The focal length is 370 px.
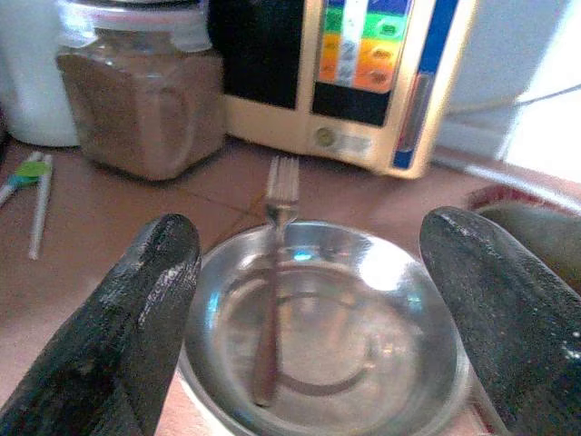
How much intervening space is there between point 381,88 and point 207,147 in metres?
0.174

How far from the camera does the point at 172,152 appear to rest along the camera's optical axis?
32.7 cm

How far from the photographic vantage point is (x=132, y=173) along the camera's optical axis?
0.336 metres

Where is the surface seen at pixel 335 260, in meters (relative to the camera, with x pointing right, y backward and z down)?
(0.029, -0.262, 0.029)

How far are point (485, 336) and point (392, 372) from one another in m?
0.149

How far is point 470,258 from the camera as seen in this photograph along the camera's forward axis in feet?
0.268

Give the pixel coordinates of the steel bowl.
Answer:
[381,364]

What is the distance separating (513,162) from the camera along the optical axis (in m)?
0.476

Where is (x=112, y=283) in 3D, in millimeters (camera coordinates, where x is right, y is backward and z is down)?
(-34, -68, 12)

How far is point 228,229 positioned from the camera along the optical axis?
1.005 feet

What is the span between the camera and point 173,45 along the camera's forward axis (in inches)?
11.48

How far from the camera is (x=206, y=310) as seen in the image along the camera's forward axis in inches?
8.33

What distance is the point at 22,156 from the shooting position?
0.358 metres

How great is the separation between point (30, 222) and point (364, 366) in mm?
272

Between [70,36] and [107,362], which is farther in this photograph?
[70,36]

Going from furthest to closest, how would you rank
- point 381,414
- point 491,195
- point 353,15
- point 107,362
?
point 491,195
point 353,15
point 381,414
point 107,362

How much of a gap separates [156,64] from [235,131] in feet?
0.405

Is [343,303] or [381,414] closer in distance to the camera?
[381,414]
